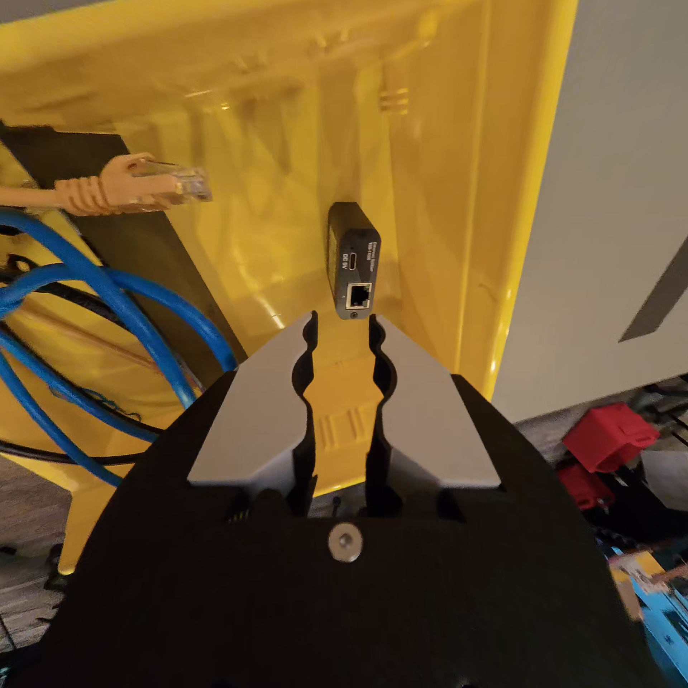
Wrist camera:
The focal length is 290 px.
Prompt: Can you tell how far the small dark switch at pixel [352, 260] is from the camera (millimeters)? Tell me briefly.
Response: Approximately 143 mm.

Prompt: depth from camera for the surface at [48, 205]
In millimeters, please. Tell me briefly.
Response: About 84 mm from the camera.

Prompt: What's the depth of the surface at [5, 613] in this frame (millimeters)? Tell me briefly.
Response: 2028 mm or so.

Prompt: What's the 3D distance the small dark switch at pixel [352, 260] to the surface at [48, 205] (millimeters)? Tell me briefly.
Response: Roughly 108 mm.

